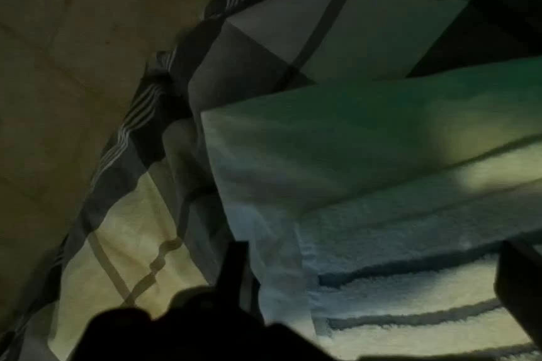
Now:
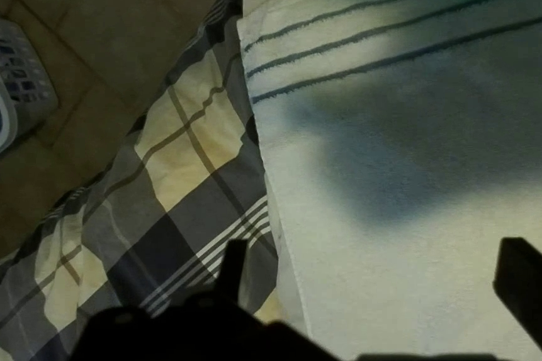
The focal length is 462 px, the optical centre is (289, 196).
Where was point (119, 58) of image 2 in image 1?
[15, 147]
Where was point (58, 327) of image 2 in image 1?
out of view
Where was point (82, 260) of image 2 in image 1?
out of view
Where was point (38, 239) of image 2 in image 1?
out of view
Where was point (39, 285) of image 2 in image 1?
out of view
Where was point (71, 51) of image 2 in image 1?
out of view
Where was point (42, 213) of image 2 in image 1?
out of view
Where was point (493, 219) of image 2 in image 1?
out of view
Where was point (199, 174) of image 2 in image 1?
out of view
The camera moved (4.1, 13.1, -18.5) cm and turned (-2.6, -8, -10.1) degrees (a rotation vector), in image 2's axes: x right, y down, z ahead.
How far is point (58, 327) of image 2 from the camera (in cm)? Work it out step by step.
In image 1: out of view, so can't triangulate
Depth by eye ≈ 67.1 cm
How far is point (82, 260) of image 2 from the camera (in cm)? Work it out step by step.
In image 1: out of view, so can't triangulate
Depth by eye ≈ 63.0 cm
